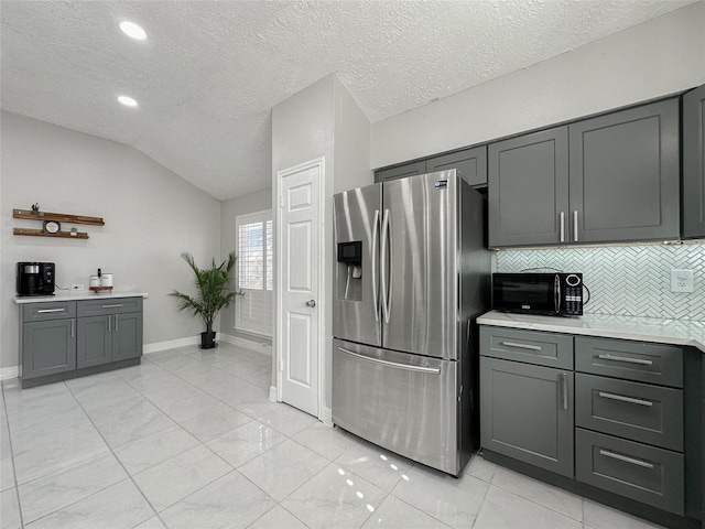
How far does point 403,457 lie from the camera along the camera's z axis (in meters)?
1.95

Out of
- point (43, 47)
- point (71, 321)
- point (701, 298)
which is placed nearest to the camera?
point (701, 298)

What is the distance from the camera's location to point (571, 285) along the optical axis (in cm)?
188

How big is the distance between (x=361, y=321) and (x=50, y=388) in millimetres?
3641

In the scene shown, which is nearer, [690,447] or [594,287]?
[690,447]

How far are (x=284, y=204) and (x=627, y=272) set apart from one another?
274 cm

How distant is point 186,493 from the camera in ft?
5.24

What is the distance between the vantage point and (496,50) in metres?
2.00

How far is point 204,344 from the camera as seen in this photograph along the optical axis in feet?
15.1

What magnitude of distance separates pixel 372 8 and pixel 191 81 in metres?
1.93

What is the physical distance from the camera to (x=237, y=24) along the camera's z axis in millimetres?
2104

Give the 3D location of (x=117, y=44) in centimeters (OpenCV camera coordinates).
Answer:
(-198, -185, 236)

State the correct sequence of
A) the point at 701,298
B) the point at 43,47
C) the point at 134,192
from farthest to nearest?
the point at 134,192 → the point at 43,47 → the point at 701,298

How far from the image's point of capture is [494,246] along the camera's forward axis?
2.14 metres

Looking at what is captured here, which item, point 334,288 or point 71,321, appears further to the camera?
point 71,321

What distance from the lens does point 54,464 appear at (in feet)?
6.02

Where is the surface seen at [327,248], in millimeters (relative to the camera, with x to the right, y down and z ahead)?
(-211, -136, 2383)

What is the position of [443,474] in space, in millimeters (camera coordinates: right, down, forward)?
(574, 1326, 1771)

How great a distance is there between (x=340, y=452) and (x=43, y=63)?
13.9 feet

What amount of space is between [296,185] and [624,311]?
2.69m

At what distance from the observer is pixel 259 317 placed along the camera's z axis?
4.48 m

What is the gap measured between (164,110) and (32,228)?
2170 mm

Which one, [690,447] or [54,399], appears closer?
[690,447]
